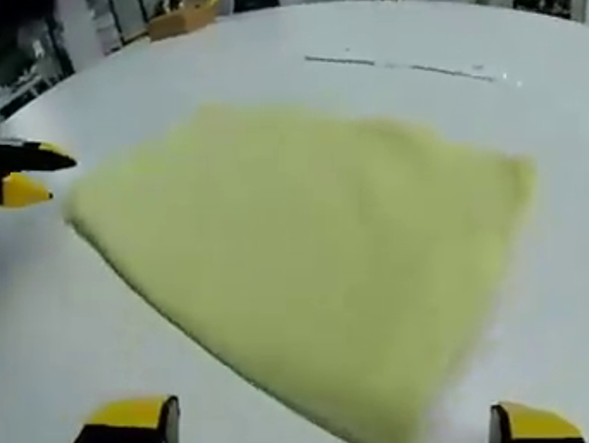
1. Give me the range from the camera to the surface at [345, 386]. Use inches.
5.2 in
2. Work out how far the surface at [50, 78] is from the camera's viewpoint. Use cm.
424.5 cm
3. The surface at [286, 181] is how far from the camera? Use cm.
24.5 cm
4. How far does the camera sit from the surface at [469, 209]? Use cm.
19.2 cm
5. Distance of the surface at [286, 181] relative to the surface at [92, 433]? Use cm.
19.6 cm
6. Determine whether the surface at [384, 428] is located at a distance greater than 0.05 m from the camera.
Yes
